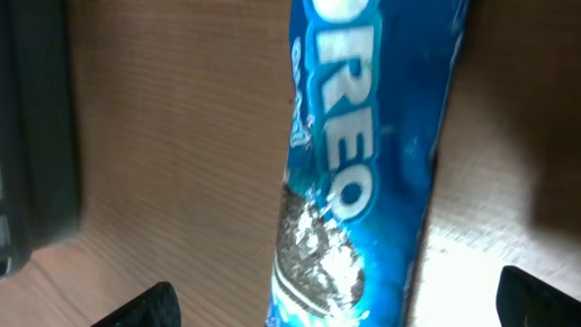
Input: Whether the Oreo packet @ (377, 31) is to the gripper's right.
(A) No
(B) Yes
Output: (B) Yes
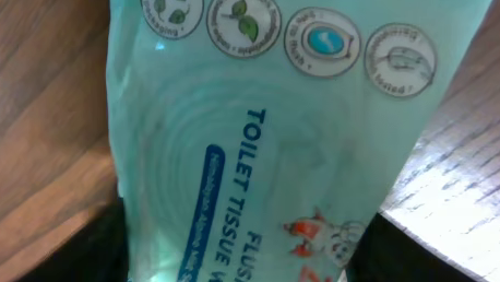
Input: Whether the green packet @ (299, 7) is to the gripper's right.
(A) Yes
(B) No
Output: (A) Yes
